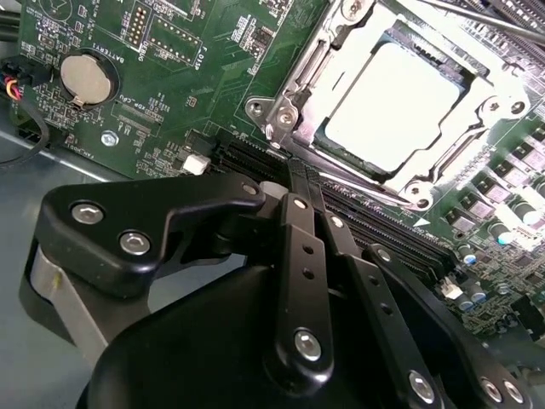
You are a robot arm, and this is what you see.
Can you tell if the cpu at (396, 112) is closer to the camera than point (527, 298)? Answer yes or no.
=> yes
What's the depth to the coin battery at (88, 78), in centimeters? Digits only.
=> 13.5
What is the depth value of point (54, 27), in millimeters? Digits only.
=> 131
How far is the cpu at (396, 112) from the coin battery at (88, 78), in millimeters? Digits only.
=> 125
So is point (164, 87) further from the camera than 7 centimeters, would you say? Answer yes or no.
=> yes
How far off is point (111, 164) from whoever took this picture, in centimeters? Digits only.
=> 16.3
